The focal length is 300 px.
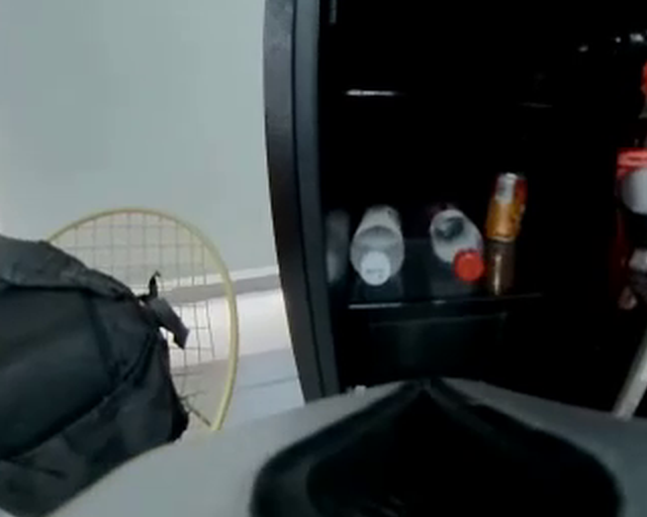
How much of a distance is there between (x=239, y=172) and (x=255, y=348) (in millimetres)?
430

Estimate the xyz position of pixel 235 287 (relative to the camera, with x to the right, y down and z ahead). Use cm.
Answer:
(-25.3, 8.5, 90.1)

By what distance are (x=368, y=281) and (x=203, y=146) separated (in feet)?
2.04

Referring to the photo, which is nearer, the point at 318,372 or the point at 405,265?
the point at 318,372

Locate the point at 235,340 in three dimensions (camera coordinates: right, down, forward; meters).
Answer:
(-0.127, 0.116, 0.443)

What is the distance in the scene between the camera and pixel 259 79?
0.69 metres

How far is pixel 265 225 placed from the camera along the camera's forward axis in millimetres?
835

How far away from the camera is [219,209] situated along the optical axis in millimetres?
800

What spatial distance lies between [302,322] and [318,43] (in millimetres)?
195

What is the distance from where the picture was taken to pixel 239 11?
0.62m

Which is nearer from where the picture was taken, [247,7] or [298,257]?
[298,257]

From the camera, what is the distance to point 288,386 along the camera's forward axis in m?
0.80

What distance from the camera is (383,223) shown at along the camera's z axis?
0.36 meters

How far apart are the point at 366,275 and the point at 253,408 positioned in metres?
0.67

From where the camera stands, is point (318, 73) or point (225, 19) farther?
point (225, 19)

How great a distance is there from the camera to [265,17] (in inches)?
6.37

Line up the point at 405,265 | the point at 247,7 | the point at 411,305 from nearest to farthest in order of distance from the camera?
the point at 411,305 < the point at 405,265 < the point at 247,7

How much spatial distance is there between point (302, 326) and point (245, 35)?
733 millimetres

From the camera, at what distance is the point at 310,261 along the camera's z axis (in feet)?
0.72

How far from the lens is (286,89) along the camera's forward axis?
177 mm

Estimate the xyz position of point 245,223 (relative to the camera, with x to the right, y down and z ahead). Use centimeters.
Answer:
(-20.8, -9.1, 82.5)

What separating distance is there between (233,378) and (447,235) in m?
0.34

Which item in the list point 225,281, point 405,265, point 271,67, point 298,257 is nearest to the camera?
point 271,67
